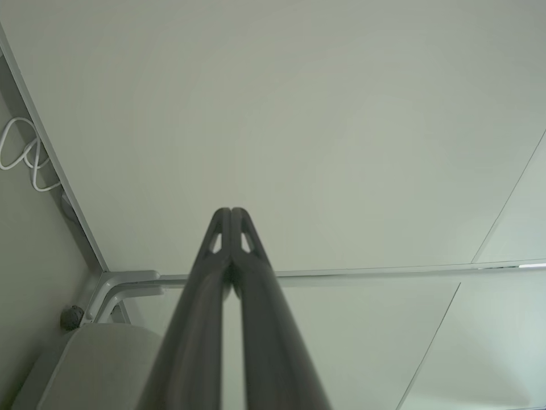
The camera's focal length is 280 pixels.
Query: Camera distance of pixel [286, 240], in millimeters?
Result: 837 mm
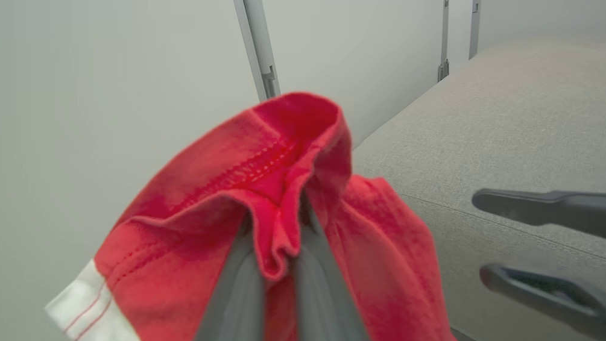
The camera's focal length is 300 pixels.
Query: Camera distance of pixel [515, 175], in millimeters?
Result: 424 mm
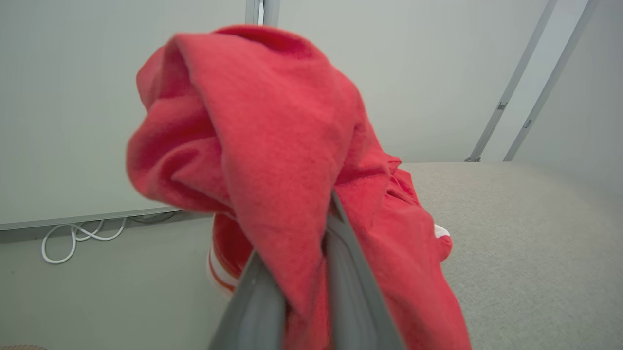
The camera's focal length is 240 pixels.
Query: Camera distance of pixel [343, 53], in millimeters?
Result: 682 mm
